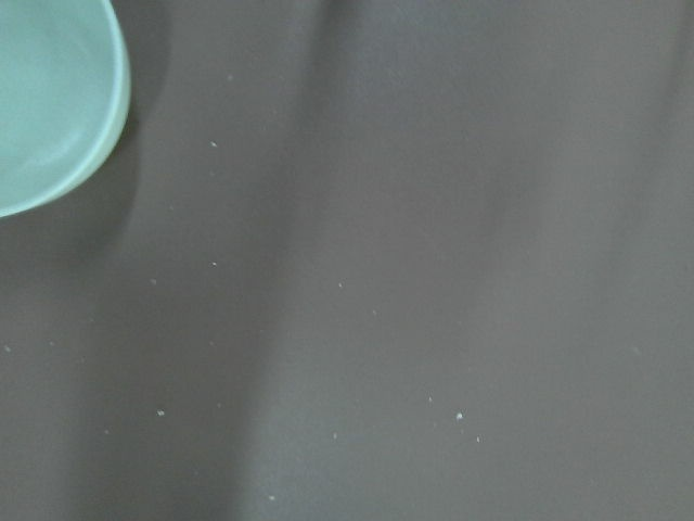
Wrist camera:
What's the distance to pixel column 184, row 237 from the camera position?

It's 27.8 centimetres away.

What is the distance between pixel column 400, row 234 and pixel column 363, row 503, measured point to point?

Just about 15.3 centimetres.

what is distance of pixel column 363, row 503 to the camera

28.3 centimetres from the camera.

